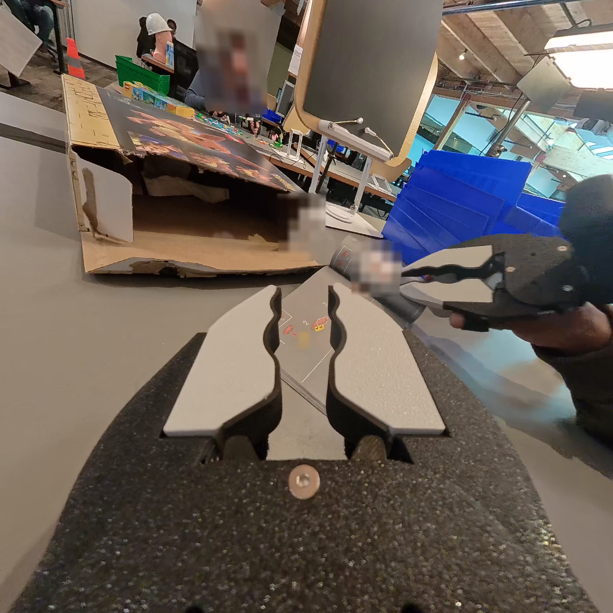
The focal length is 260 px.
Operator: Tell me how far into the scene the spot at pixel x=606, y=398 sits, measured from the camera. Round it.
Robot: 25 cm.
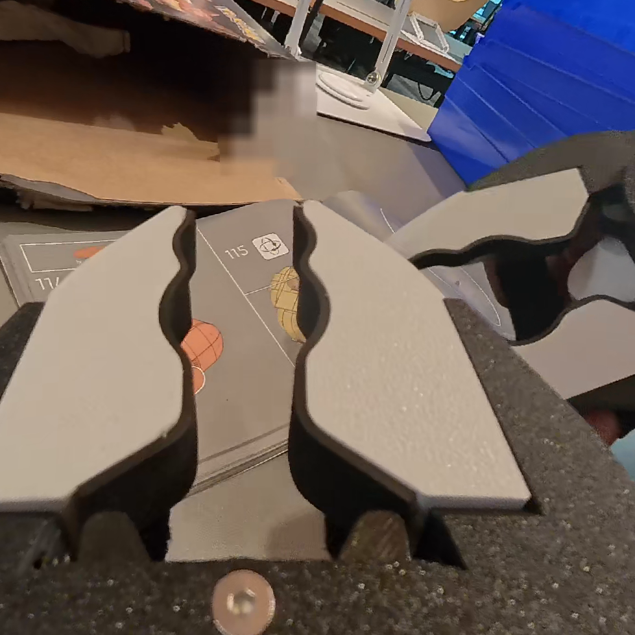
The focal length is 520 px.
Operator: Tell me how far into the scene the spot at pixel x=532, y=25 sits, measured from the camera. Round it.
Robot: 53 cm.
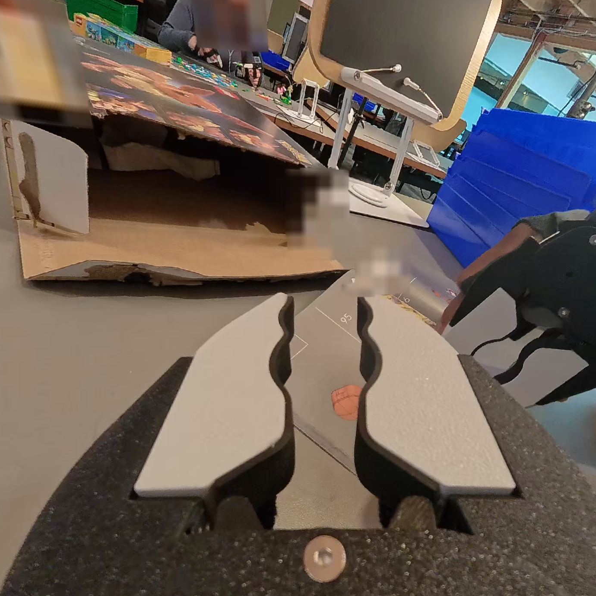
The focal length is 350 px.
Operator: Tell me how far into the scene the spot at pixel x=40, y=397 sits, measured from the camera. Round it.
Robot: 17 cm.
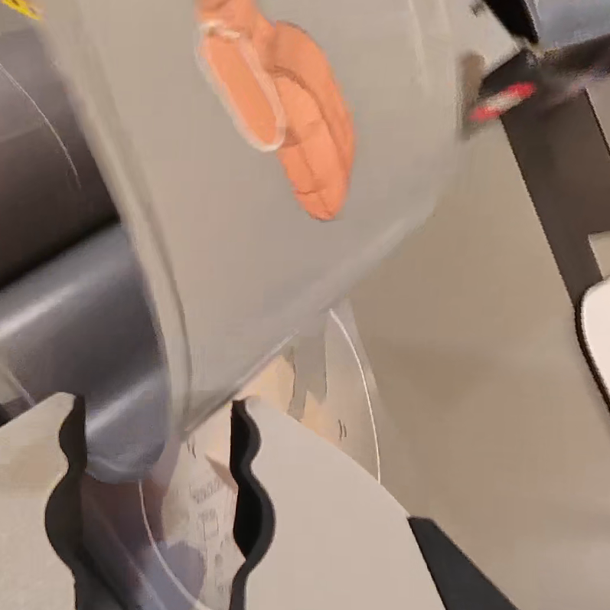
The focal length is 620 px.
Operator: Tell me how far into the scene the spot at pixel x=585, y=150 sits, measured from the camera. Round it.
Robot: 47 cm.
